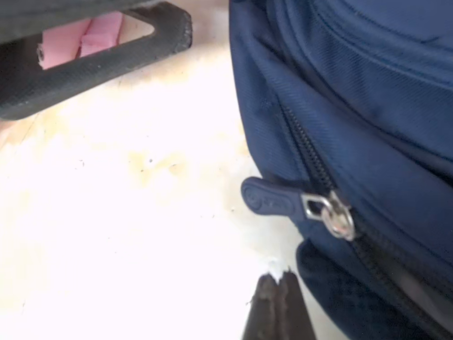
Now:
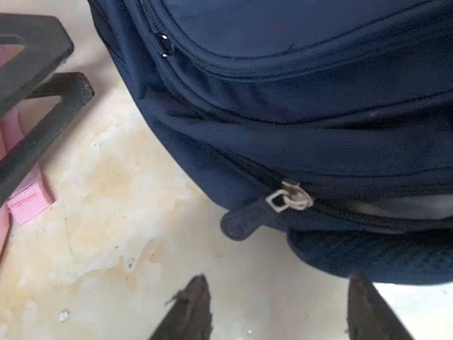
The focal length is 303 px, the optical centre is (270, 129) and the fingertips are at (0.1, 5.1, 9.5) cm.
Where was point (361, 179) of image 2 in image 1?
[425, 253]
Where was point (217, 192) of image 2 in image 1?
[258, 148]
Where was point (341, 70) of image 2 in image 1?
out of view
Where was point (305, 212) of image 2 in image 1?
[337, 241]
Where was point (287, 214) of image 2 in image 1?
[315, 226]
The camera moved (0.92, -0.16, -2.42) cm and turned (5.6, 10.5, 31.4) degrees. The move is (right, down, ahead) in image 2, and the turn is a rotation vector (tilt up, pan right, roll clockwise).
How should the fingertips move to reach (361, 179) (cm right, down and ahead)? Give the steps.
In image 1: (425, 253)
Lens distortion: small
With the camera's turn undone = (425, 253) rotated by (-5.6, -10.5, -31.4) degrees = (412, 194)
Shift in x = 412 - 361 = 51 px
Pixels from centre = 412 - 270 = 142 px
Depth = (focal length * move right - pixels from centre * move ahead) / shift = (303 * 0.92 - 142 * (-2.42)) / 51 = (278.76 - (-343.64)) / 51 = 622.4 / 51 = 12.2 cm
Right of the camera = (x - centre x) * depth / focal length = (361 - 270) * 12.2 / 303 = 3.7 cm
Down from the camera = (y - centre y) * depth / focal length = (179 - 129) * 12.2 / 303 = 2.0 cm
Offset = (right, down, depth) - fingertips = (3.7, 2.0, 12.2) - (0.1, 5.1, 9.5) = (3.6, -3.1, 2.7) cm
Between the fingers? no
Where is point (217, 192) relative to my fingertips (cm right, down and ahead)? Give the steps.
In image 1: (258, 148)
Lens distortion: small
With the camera's turn undone = (258, 148) rotated by (-5.6, -10.5, -31.4) degrees = (224, 196)
Shift in x = 224 - 217 = 7 px, too small to triangulate
Depth by eye ~ 15.0 cm
Right of the camera ~ -2.6 cm
Down from the camera ~ 2.9 cm
Offset = (right, down, depth) - fingertips = (-2.6, 2.9, 15.0) - (0.1, 5.1, 9.5) = (-2.7, -2.2, 5.5) cm
Between the fingers? no
